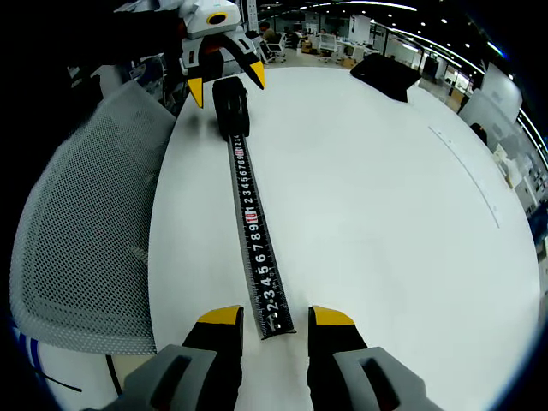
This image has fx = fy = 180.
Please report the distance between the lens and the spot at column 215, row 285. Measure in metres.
From where the picture was taken, the spot at column 215, row 285 is about 0.142m away.
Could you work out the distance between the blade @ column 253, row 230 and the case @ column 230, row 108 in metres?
The blade @ column 253, row 230 and the case @ column 230, row 108 sit about 0.184m from each other.
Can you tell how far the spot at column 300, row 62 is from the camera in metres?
The depth of the spot at column 300, row 62 is 2.735m.
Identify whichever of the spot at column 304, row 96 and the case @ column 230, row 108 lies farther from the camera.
In this photo, of the spot at column 304, row 96 and the case @ column 230, row 108, the more distant one is the spot at column 304, row 96.
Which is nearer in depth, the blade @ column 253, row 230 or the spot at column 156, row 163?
Between the spot at column 156, row 163 and the blade @ column 253, row 230, the nearer to the camera turns out to be the blade @ column 253, row 230.
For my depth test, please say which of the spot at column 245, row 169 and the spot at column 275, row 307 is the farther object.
Looking at the spot at column 245, row 169 and the spot at column 275, row 307, the one further back is the spot at column 245, row 169.
